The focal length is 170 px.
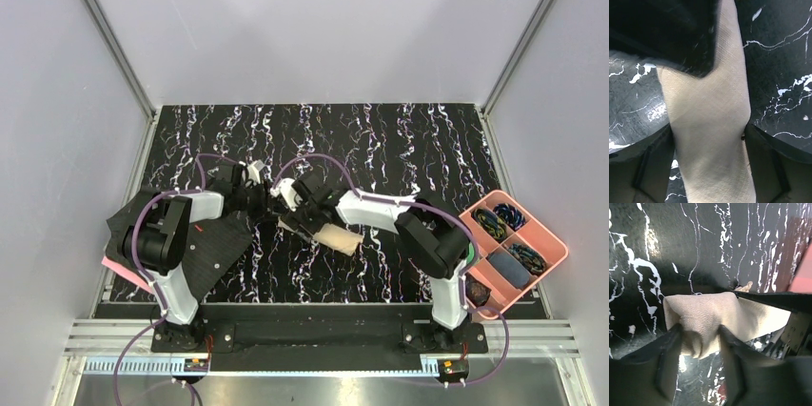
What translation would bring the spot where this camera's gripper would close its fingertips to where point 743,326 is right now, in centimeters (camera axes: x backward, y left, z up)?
(-4.6, -4.8, -0.5)

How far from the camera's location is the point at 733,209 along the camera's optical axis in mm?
176

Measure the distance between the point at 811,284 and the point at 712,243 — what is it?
369 mm

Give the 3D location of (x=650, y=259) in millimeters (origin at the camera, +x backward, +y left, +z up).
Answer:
(-117, 44, 32)

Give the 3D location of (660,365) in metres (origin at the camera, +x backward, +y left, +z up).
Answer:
(-0.068, 0.021, -0.026)

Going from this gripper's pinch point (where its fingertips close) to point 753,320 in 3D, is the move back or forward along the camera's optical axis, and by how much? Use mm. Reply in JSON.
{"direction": "forward", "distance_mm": 62}

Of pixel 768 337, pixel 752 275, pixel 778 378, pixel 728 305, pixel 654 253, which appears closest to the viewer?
pixel 778 378

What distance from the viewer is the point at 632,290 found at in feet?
0.373

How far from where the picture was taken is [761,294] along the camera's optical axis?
0.572 ft

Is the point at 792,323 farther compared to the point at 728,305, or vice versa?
the point at 792,323

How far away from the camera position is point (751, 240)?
0.739 ft

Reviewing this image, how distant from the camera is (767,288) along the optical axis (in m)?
0.327

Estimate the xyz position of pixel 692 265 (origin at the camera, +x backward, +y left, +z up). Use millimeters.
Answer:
(-152, 17, 36)

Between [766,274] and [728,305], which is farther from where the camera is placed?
[766,274]

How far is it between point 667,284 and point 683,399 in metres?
0.156

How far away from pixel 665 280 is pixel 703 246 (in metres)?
0.052

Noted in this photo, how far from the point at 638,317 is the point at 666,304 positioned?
1.00 inches

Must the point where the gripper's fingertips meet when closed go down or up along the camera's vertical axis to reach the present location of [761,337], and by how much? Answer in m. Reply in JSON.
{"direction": "down", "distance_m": 0.057}

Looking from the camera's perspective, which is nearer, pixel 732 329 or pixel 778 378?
pixel 778 378

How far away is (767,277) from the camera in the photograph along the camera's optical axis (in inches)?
12.29

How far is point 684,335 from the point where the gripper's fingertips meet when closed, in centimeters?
1.9

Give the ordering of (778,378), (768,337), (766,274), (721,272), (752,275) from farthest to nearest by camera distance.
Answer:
1. (768,337)
2. (766,274)
3. (752,275)
4. (721,272)
5. (778,378)

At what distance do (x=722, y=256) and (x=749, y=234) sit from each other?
6.4 centimetres

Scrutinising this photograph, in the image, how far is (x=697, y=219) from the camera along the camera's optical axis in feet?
0.461

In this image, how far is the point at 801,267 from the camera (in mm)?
469

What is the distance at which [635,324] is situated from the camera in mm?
122

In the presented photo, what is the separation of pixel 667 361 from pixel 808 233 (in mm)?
521
